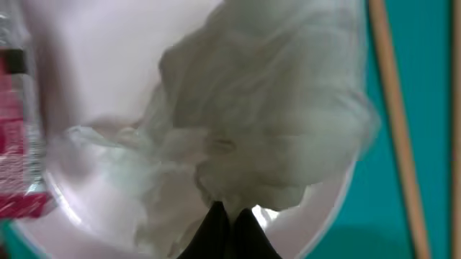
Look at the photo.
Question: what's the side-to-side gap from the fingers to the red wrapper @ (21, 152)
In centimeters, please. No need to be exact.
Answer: It comes to 10 centimeters to the left.

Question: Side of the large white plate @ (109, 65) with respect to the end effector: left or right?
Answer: That's left.

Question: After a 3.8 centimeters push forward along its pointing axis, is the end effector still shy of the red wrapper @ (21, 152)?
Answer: No

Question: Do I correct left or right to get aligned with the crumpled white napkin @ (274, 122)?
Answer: Confirmed: right.

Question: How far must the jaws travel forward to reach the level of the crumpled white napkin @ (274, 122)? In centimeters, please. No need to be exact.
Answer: The crumpled white napkin @ (274, 122): 5 centimeters.

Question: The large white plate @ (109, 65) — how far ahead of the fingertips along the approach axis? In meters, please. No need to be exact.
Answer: About 0.06 meters along the axis.

